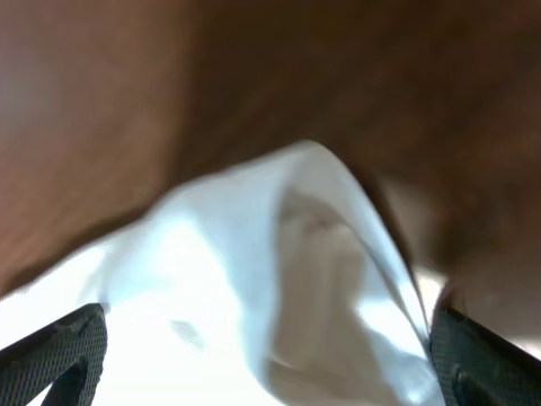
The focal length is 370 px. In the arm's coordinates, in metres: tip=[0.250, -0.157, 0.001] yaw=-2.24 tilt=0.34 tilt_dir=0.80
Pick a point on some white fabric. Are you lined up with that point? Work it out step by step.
White fabric: pixel (253, 285)
Going straight down, the gripper lands at: (283, 308)
Gap right in the picture ≈ -0.009 m
Gap up in the picture ≈ 0.005 m
Picture right, in the arm's axes = (cos(yaw), sin(yaw)) = (cos(-2.24), sin(-2.24)) = (-0.620, -0.784)
Picture up, in the arm's axes = (-sin(yaw), cos(yaw)) = (0.784, -0.620)
Move = gap right × picture right + gap up × picture up = -0.009 × (-0.620, -0.784) + 0.005 × (0.784, -0.620) = (0.009, 0.004) m
Target = tip + move = (0.250, -0.157) + (0.009, 0.004) = (0.259, -0.153) m
Length of the move = √(0.009² + 0.004²) = 0.010 m
Lined up (within 0.02 m)? 0.010 < 0.02, so yes
